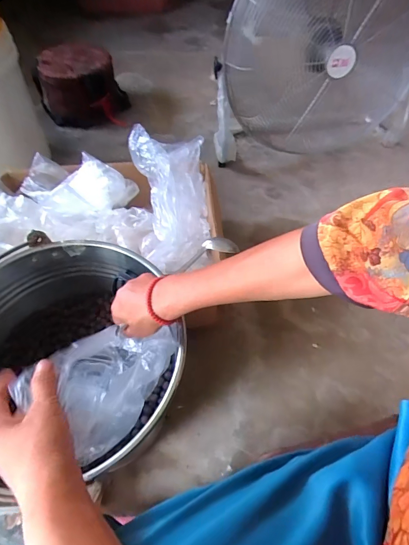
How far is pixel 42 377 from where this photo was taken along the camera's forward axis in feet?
1.028

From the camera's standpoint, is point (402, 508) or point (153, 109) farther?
point (153, 109)

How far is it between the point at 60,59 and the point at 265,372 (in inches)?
47.77

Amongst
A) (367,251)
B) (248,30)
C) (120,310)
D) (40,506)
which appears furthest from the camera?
(248,30)

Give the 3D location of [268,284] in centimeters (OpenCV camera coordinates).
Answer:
(6.4, 1.2, 35.2)

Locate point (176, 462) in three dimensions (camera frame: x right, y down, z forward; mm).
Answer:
(-52, 346, 639)

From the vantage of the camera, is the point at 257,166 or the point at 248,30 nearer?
the point at 257,166

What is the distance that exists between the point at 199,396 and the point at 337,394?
0.907ft

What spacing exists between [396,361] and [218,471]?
42.7 cm

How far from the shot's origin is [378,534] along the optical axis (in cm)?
23.0

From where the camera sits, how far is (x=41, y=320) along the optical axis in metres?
0.597

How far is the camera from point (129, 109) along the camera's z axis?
1331mm

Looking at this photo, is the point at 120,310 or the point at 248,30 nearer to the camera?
the point at 120,310

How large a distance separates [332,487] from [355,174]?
3.474 feet

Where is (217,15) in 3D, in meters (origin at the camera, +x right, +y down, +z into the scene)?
(0.079, -1.538, 2.101)

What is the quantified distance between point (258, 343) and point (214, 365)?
4.27 inches

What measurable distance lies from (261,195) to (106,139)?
2.046 feet

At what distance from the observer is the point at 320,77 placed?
37.59 inches

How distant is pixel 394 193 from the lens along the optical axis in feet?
0.946

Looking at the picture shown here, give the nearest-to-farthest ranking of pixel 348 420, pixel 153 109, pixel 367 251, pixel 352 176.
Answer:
pixel 367 251
pixel 348 420
pixel 352 176
pixel 153 109

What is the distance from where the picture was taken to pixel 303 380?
2.384 ft

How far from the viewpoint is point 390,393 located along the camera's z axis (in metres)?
0.696

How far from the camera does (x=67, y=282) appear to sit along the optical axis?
0.631 metres
